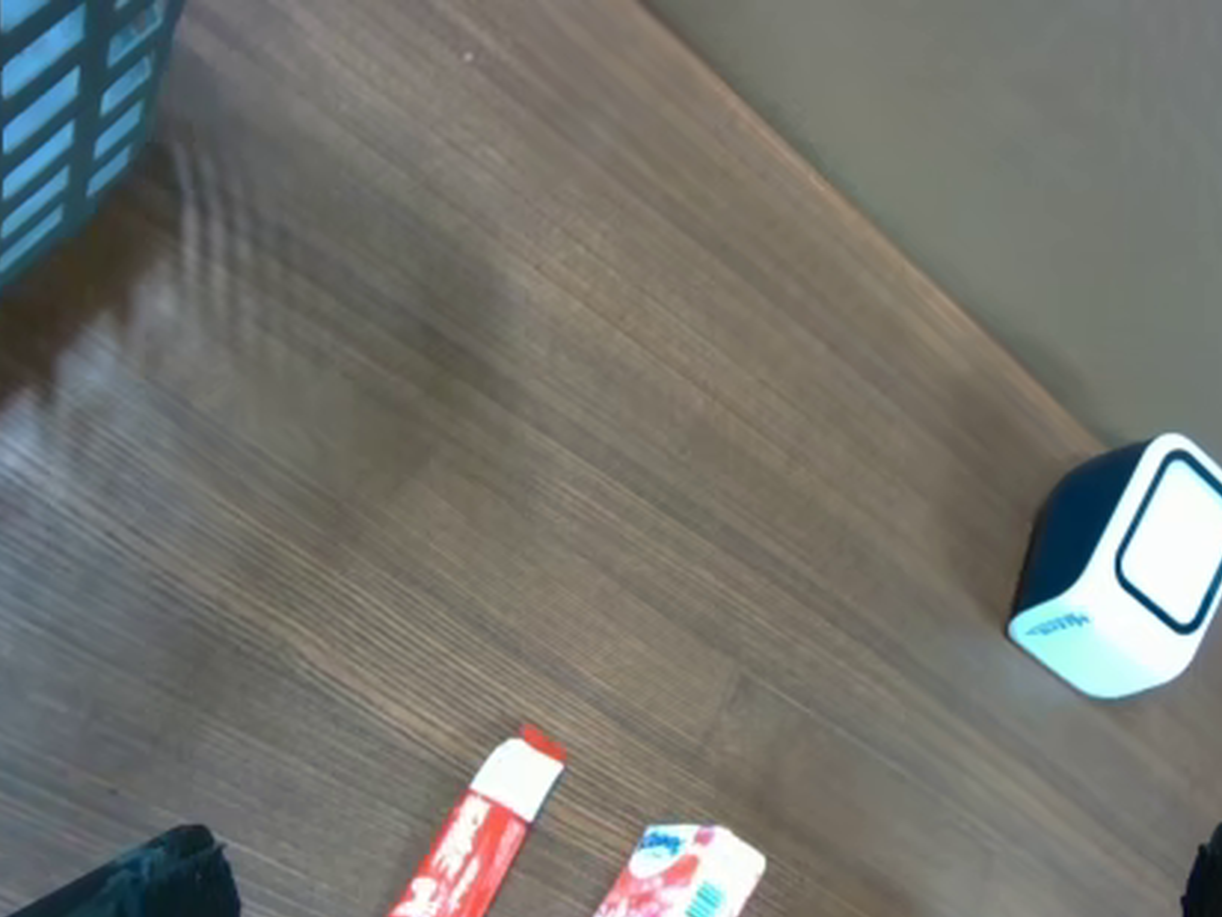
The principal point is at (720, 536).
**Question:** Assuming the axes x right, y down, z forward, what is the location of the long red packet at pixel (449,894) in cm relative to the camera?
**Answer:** -9.2, 12.4, 33.2

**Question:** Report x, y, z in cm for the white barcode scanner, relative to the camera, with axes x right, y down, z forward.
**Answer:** 21.7, 0.1, 49.1

